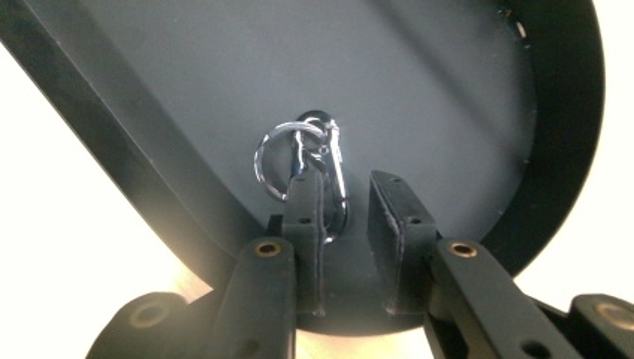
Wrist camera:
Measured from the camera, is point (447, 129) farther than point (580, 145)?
Yes
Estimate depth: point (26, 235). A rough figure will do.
124 millimeters
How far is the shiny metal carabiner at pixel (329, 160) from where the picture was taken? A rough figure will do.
111 millimeters
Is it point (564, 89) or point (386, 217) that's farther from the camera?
Point (564, 89)
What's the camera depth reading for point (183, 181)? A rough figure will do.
126 millimeters
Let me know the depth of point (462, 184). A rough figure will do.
130 millimeters
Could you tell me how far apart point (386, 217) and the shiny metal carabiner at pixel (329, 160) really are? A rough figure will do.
34 millimeters
